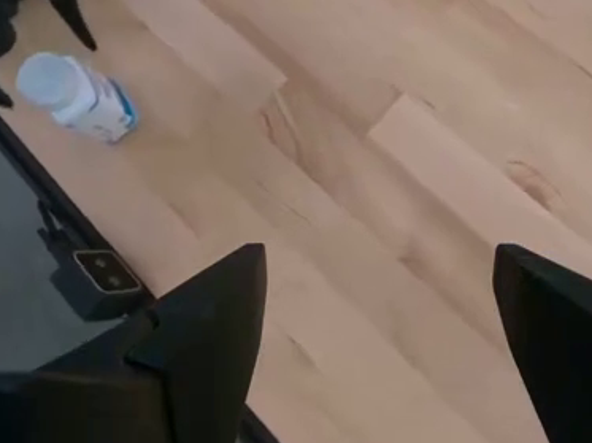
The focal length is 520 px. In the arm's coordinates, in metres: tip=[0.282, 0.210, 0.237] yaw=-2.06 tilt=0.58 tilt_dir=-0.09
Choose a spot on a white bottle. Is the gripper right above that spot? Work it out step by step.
White bottle: at (84, 100)
Going straight down, the gripper lands at: (447, 263)
Error right in the picture ≈ -0.249 m
Error up in the picture ≈ 0.115 m
Picture right, in the arm's axes = (cos(yaw), sin(yaw)) = (cos(-2.06), sin(-2.06)) = (-0.470, -0.883)
Picture up, in the arm's axes = (-sin(yaw), cos(yaw)) = (0.883, -0.470)
Move = error right × picture right + error up × picture up = -0.249 × (-0.470, -0.883) + 0.115 × (0.883, -0.470) = (0.219, 0.166) m
Goal = tip + move = (0.282, 0.210) + (0.219, 0.166) = (0.501, 0.376) m
Distance to move = √(0.219² + 0.166²) = 0.275 m
Lined up (within 0.02 m)? 0.275 ≥ 0.02, so no
